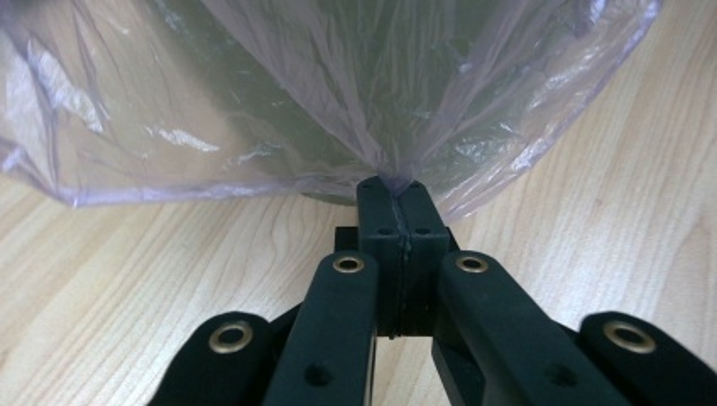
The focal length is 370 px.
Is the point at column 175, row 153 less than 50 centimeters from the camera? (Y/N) Y.
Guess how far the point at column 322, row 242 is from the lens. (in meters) Approximately 0.168 meters.
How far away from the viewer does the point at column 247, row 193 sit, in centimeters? Close to 18.4 centimeters.
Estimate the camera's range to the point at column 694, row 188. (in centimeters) Maybe 16.2 centimeters.
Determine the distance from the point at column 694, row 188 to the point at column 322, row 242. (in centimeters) approx 16.7 centimeters
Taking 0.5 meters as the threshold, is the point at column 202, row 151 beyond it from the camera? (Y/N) N.
